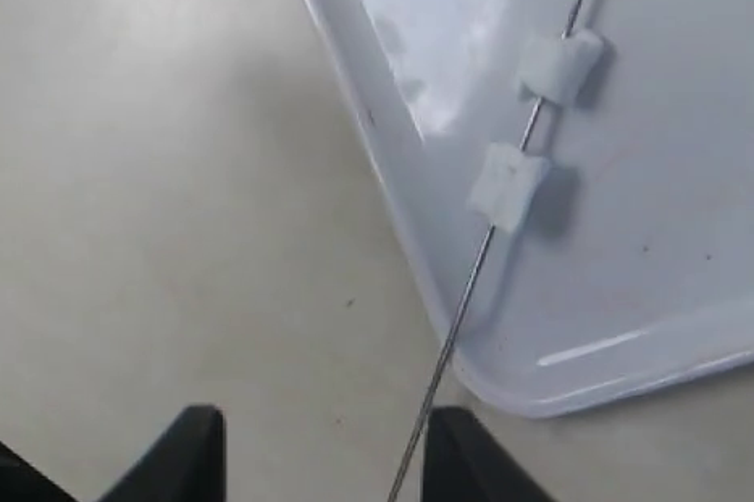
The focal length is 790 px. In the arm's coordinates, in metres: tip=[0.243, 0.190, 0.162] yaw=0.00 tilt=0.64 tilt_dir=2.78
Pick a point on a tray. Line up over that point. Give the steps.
Tray: pixel (682, 252)
Going straight down, the gripper lands at: (616, 297)
Error right in the picture ≈ 0.018 m
Error up in the picture ≈ 0.016 m
Picture right, in the arm's axes = (cos(yaw), sin(yaw)) = (cos(0.00), sin(0.00)) = (1.000, 0.000)
Picture up, in the arm's axes = (-sin(yaw), cos(yaw)) = (0.000, 1.000)
Move = error right × picture right + error up × picture up = 0.018 × (1.000, 0.000) + 0.016 × (0.000, 1.000) = (0.018, 0.016) m
Target = tip + move = (0.243, 0.190) + (0.018, 0.016) = (0.261, 0.206) m
Distance to move = √(0.018² + 0.016²) = 0.024 m
Lined up before moving (within 0.02 m)? 0.024 ≥ 0.02, so no
